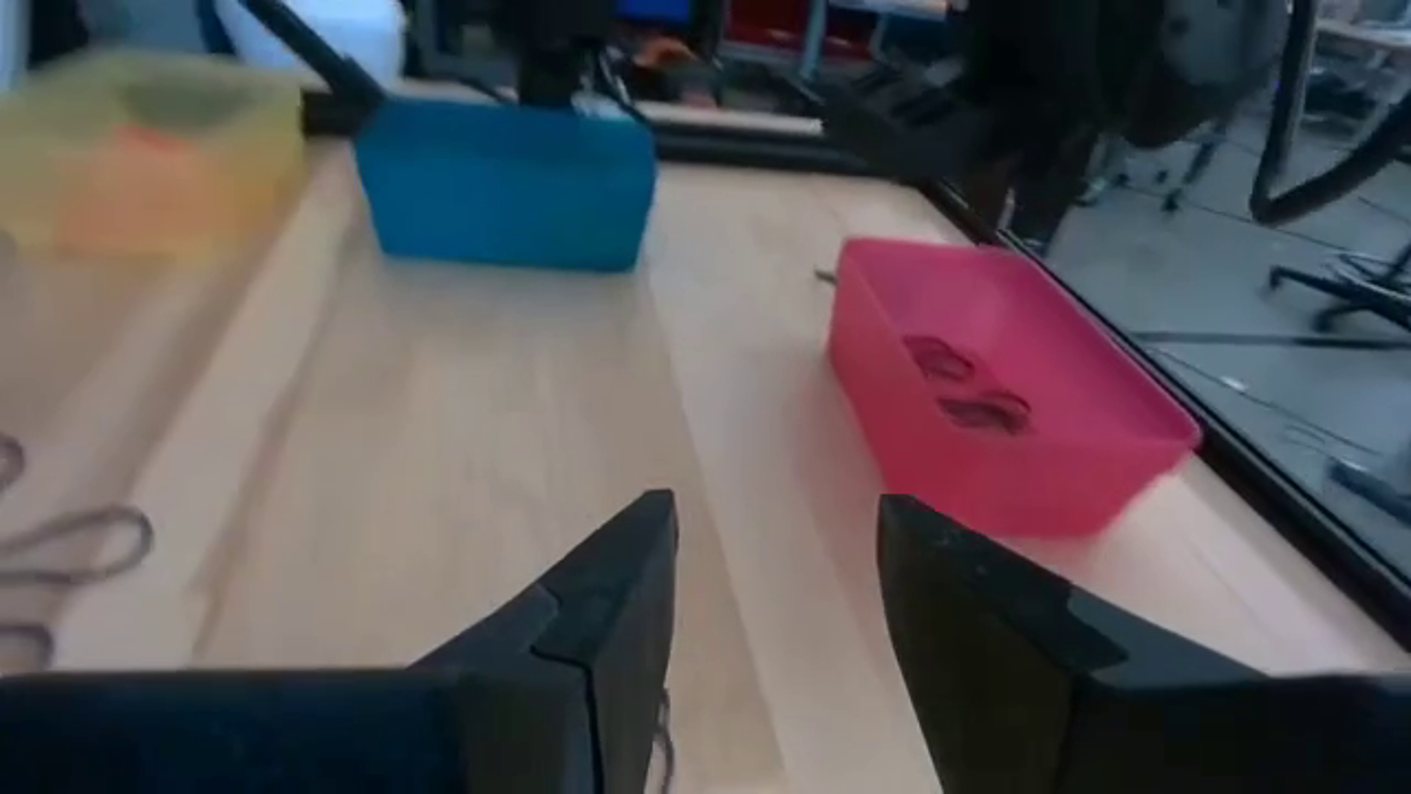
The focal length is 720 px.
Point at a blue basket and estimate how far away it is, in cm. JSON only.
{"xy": [508, 186], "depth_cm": 43.5}
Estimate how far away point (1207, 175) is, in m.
4.075
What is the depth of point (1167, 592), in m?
0.332
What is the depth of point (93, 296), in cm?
37.5
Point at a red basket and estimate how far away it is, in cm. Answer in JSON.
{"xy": [986, 331], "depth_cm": 46.4}
